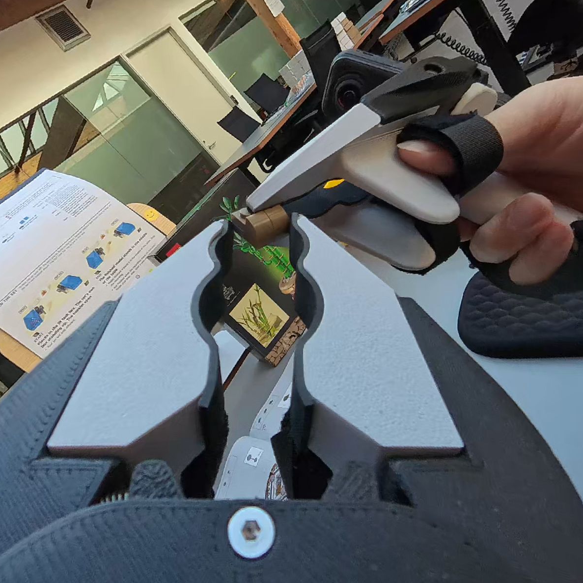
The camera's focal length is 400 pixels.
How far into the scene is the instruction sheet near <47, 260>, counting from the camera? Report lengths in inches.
24.6
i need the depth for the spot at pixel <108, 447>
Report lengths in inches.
2.5
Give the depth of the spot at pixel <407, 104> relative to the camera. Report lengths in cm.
16.2
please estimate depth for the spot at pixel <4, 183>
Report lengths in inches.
150.4
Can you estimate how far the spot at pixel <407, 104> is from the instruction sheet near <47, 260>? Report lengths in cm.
64.9
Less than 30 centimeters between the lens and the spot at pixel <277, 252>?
Nope
